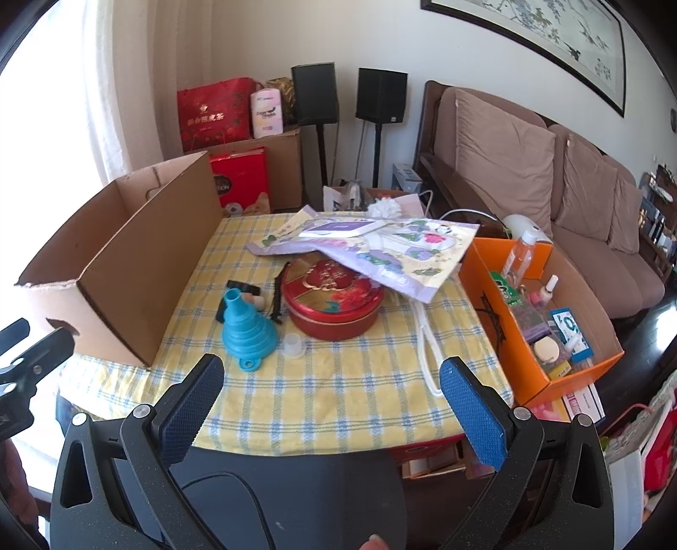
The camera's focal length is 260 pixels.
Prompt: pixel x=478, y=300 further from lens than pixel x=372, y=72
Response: no

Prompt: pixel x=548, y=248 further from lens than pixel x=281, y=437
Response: yes

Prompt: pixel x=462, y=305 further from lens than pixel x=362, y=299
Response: yes

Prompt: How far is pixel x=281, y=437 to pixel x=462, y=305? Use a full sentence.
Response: The distance separating pixel x=281, y=437 and pixel x=462, y=305 is roughly 26.7 cm.

